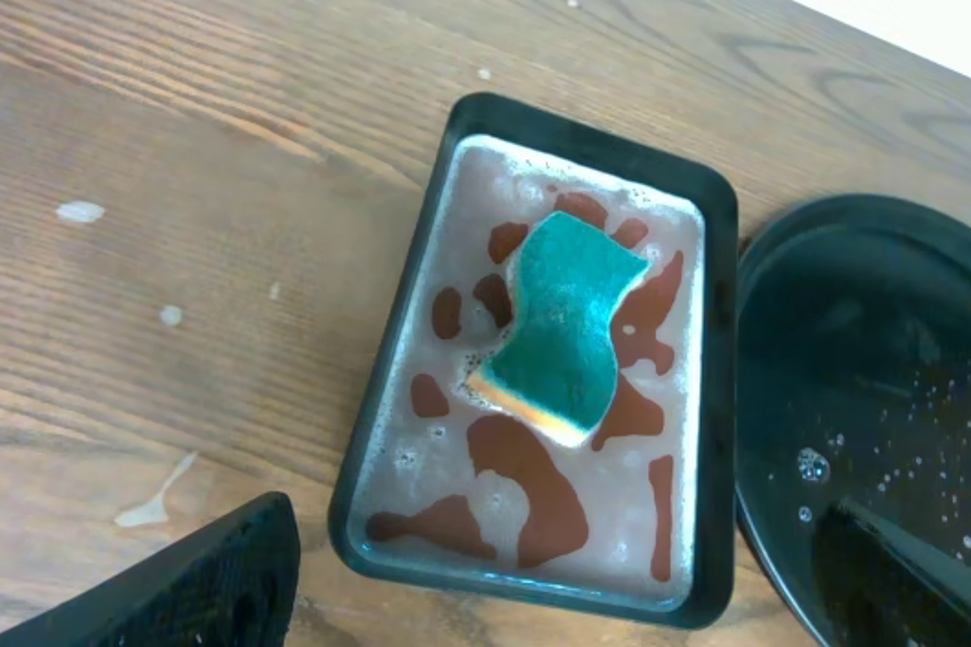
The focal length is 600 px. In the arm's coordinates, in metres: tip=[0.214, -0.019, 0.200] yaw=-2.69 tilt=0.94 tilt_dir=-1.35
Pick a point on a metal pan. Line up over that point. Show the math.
Metal pan: pixel (398, 383)
Spot straight below the gripper: (420, 576)
Error right in the picture ≈ -0.019 m
Error up in the picture ≈ 0.088 m
Picture right, in the arm's axes = (cos(yaw), sin(yaw)) = (cos(-2.69), sin(-2.69)) = (-0.900, -0.436)
Picture up, in the arm's axes = (-sin(yaw), cos(yaw)) = (0.436, -0.900)
Move = error right · picture right + error up · picture up = -0.019 · (-0.900, -0.436) + 0.088 · (0.436, -0.900) = (0.055, -0.071) m
New position = tip + move = (0.214, -0.019) + (0.055, -0.071) = (0.269, -0.090) m
Length of the move = √(0.055² + (-0.071)²) = 0.090 m
Lined up before moving (within 0.02 m)? 0.090 ≥ 0.02, so no
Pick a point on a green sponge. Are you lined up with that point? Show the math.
Green sponge: pixel (563, 327)
Spot straight below the gripper: (420, 576)
Error right in the picture ≈ 0.058 m
Error up in the picture ≈ 0.121 m
Picture right, in the arm's axes = (cos(yaw), sin(yaw)) = (cos(-2.69), sin(-2.69)) = (-0.900, -0.436)
Picture up, in the arm's axes = (-sin(yaw), cos(yaw)) = (0.436, -0.900)
Move = error right · picture right + error up · picture up = 0.058 · (-0.900, -0.436) + 0.121 · (0.436, -0.900) = (0.001, -0.134) m
New position = tip + move = (0.214, -0.019) + (0.001, -0.134) = (0.215, -0.153) m
Length of the move = √(0.001² + (-0.134)²) = 0.134 m
Lined up (within 0.02 m)? 0.134 ≥ 0.02, so no
